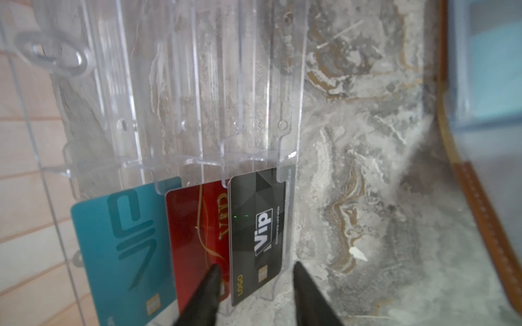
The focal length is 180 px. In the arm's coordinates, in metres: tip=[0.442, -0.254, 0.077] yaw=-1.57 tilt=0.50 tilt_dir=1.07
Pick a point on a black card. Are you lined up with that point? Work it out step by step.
Black card: at (257, 225)
Where the gripper would land: (280, 229)
Offset right in the image ≈ -0.012 m
Offset up in the image ≈ 0.008 m
Image right, in the arm's axes = (cos(yaw), sin(yaw)) = (cos(-1.57), sin(-1.57)) = (0.001, -1.000)
Image up, in the arm's axes = (-sin(yaw), cos(yaw)) = (1.000, 0.001)
Move = offset right × image right + offset up × image up = -0.012 × (0.001, -1.000) + 0.008 × (1.000, 0.001) = (0.008, 0.012) m
New position = tip + move = (0.442, -0.254) + (0.008, 0.012) = (0.450, -0.242) m
Length of the move = √(0.008² + 0.012²) = 0.014 m
Lined up (within 0.02 m)? 0.014 < 0.02, so yes
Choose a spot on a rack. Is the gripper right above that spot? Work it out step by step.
Rack: at (198, 84)
Where the gripper would land: (280, 229)
Offset right in the image ≈ -0.080 m
Offset up in the image ≈ 0.100 m
Image right, in the arm's axes = (cos(yaw), sin(yaw)) = (cos(-1.57), sin(-1.57)) = (0.001, -1.000)
Image up, in the arm's axes = (-sin(yaw), cos(yaw)) = (1.000, 0.001)
Move = offset right × image right + offset up × image up = -0.080 × (0.001, -1.000) + 0.100 × (1.000, 0.001) = (0.100, 0.080) m
New position = tip + move = (0.442, -0.254) + (0.100, 0.080) = (0.542, -0.174) m
Length of the move = √(0.100² + 0.080²) = 0.128 m
Lined up (within 0.02 m)? 0.128 ≥ 0.02, so no
